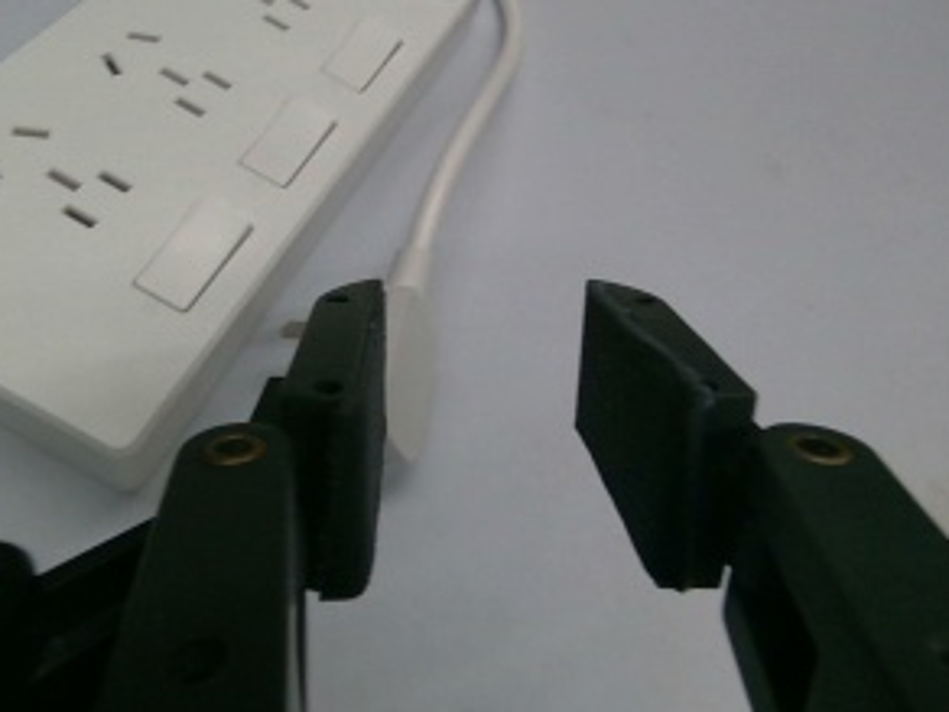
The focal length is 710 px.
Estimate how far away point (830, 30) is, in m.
0.362
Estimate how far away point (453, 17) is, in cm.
23.6
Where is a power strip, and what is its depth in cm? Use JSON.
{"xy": [53, 248], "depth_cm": 15.7}
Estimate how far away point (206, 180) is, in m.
0.177
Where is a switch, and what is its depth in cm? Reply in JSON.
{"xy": [212, 229], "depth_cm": 17.0}
